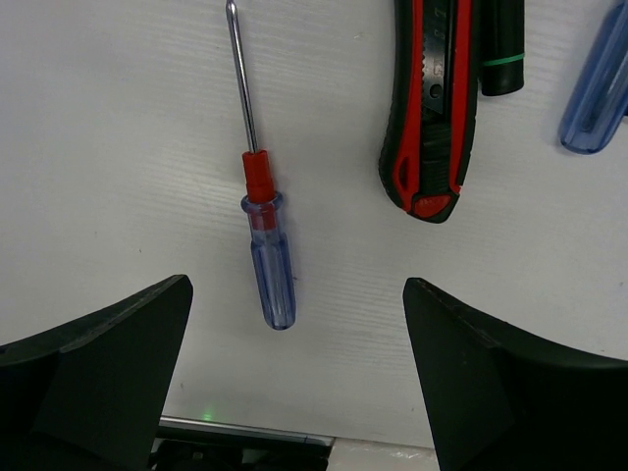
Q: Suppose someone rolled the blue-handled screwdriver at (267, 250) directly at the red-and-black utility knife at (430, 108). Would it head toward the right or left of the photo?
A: right
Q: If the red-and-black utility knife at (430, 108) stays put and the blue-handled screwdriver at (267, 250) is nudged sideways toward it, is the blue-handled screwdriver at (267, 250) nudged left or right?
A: right
